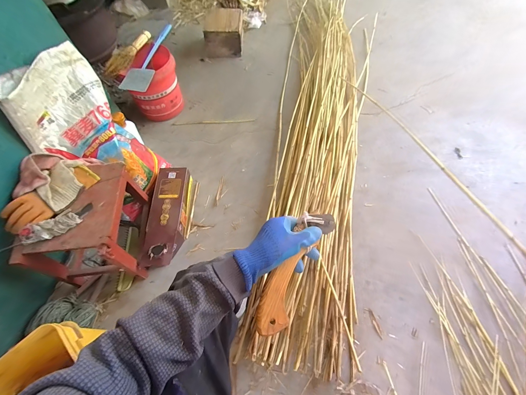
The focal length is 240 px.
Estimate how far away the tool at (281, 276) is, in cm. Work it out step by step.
Opposite edges: (319, 214), (260, 336)
Physical span parallel to the image plane ≈ 22.6 cm
Span in the image = √((319 − 260)² + (336 − 214)²) = 136 px
Distance = focal length × physical span / span in the image = 240 × 22.6 / 136 = 39.9 cm
